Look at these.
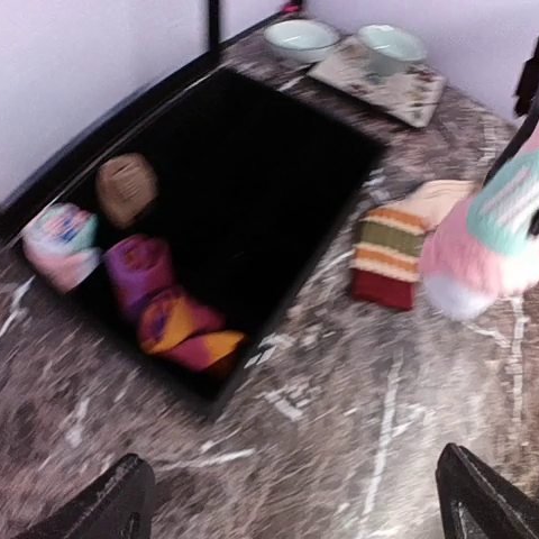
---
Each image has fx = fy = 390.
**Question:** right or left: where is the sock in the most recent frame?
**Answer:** right

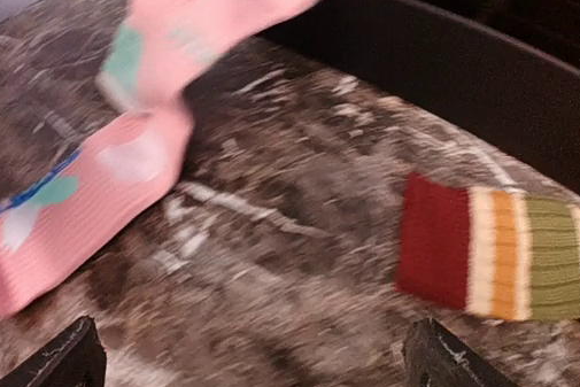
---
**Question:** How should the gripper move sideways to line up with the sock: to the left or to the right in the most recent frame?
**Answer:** left

